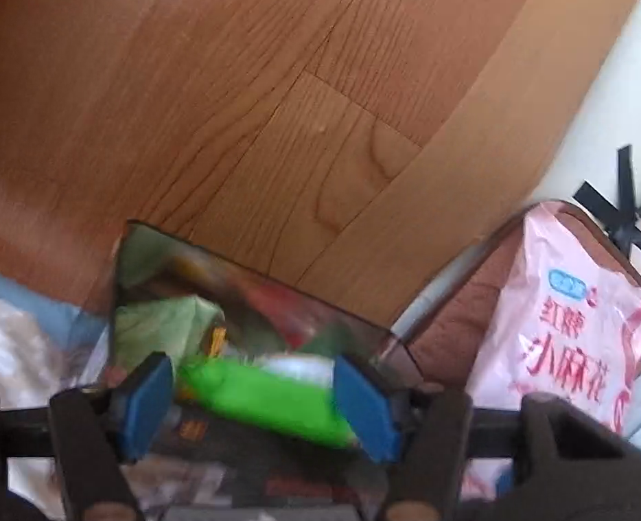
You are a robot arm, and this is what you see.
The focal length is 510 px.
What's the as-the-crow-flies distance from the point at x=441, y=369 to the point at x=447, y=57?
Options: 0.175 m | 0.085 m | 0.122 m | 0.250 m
0.250 m
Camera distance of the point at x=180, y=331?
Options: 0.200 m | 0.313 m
0.200 m
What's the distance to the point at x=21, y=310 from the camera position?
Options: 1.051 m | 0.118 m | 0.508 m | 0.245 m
0.245 m
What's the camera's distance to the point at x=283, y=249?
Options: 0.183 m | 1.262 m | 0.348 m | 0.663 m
0.348 m
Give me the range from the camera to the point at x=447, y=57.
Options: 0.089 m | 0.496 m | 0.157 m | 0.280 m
0.280 m
